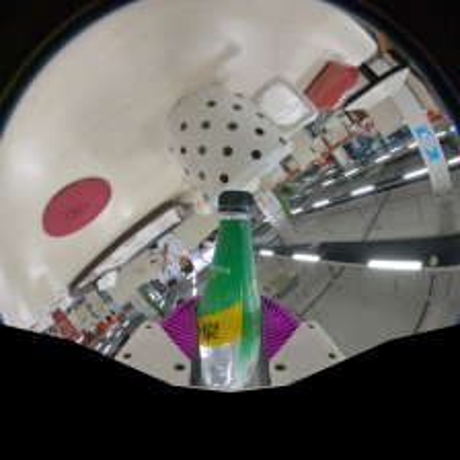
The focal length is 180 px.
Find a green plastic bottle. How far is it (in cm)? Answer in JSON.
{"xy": [228, 313], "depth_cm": 10.0}
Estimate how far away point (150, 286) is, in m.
6.80
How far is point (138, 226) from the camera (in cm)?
31.7
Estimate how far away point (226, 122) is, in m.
0.10
